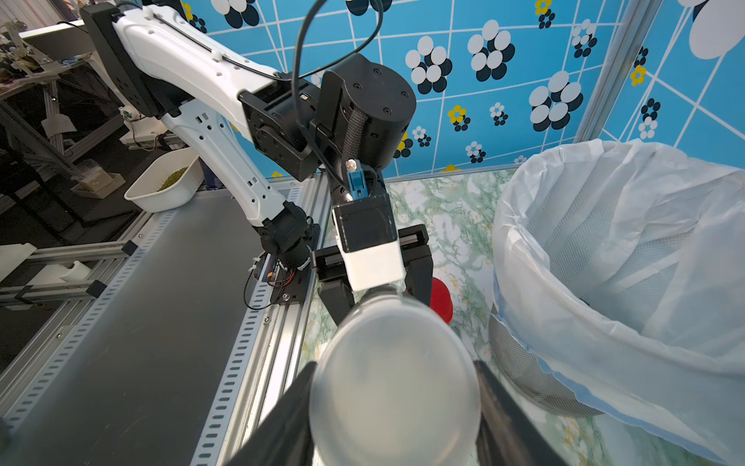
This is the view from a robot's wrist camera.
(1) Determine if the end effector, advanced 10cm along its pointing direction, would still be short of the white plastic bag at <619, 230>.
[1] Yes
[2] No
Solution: [1]
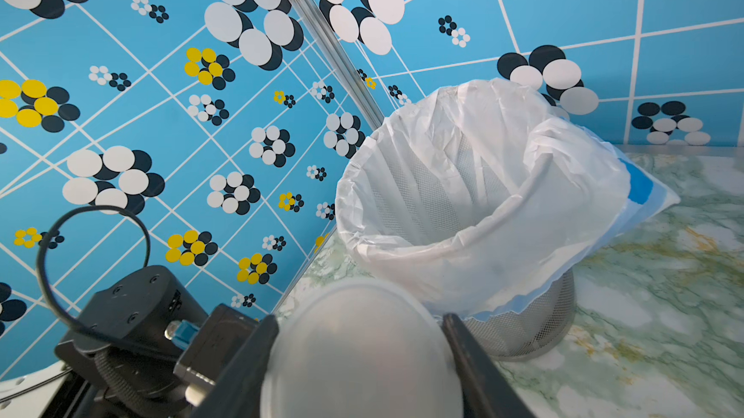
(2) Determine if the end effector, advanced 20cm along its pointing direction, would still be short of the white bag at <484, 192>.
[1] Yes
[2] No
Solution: [1]
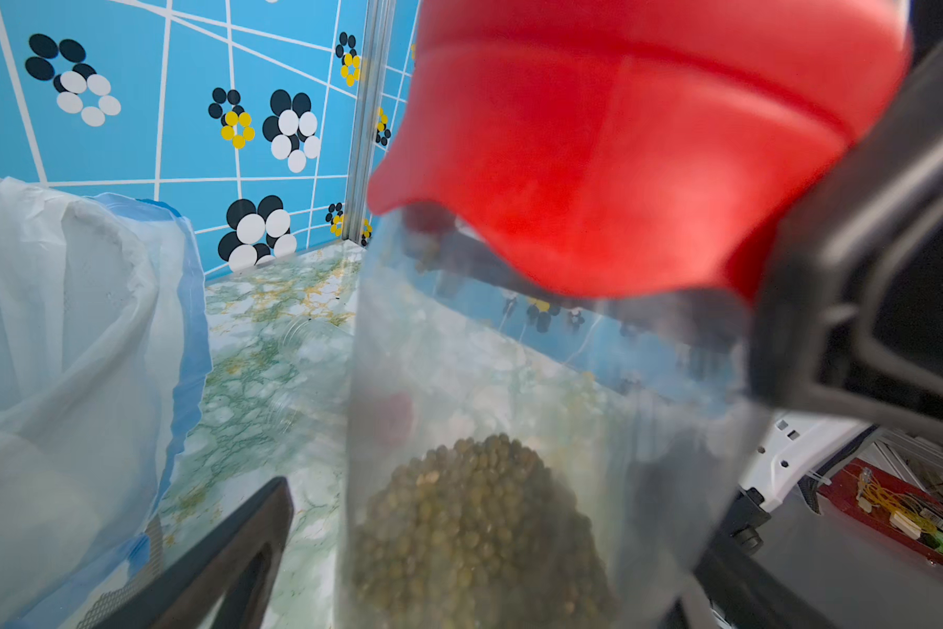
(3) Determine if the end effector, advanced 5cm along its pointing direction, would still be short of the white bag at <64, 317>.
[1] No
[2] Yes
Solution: [2]
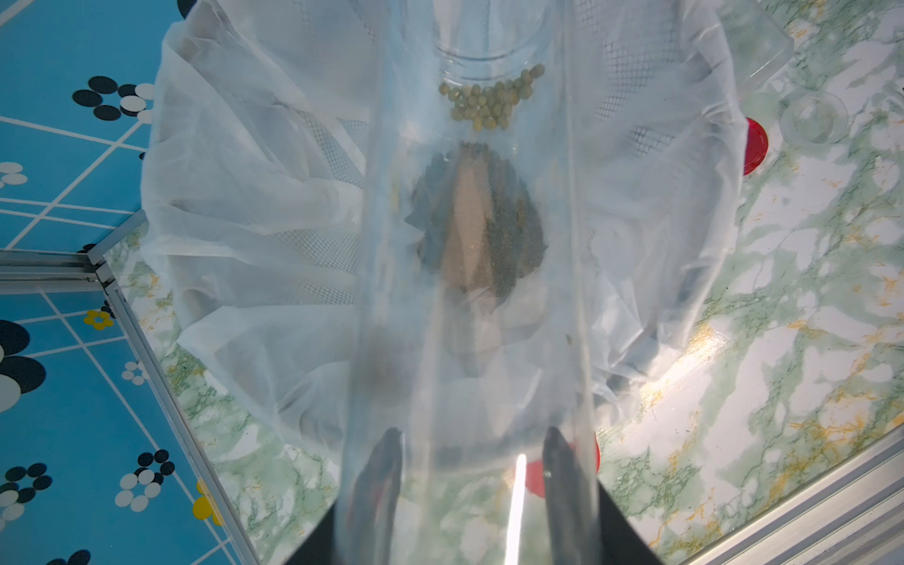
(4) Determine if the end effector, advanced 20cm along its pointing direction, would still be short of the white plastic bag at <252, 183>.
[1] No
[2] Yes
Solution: [1]
